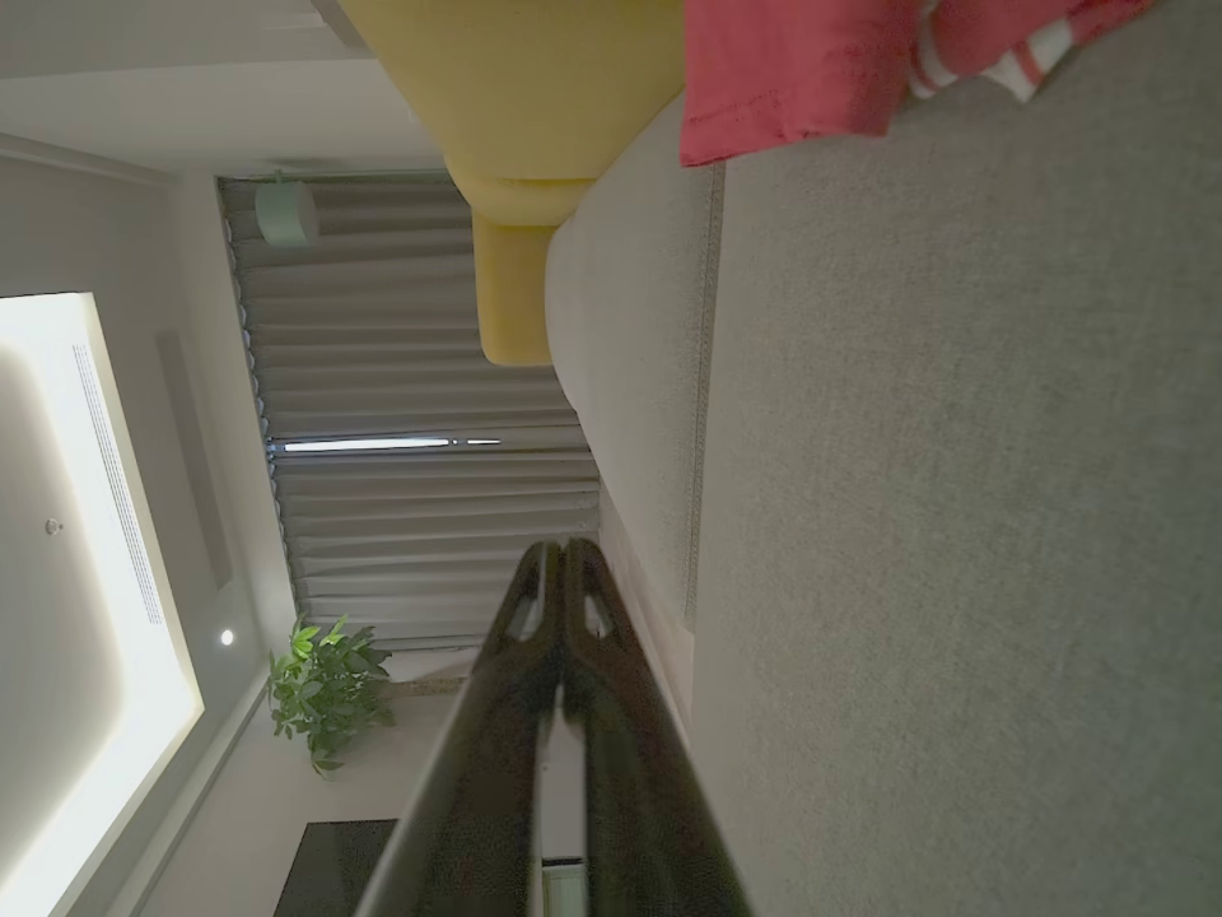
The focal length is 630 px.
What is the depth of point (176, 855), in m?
2.853
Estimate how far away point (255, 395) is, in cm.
356.1
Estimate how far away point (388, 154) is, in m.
2.781
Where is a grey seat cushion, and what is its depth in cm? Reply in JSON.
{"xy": [637, 243], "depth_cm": 65.9}
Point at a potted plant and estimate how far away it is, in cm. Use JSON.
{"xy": [326, 679], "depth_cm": 332.8}
